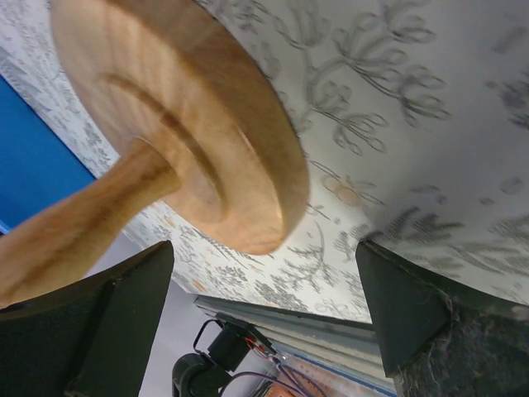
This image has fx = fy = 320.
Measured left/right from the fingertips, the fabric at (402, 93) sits 37 mm right.
